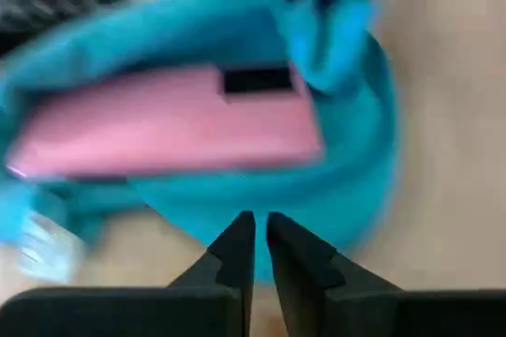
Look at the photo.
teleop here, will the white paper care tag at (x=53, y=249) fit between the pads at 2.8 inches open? Yes
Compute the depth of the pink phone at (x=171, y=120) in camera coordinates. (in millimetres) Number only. 161
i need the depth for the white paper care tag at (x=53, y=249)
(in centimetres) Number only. 14.7
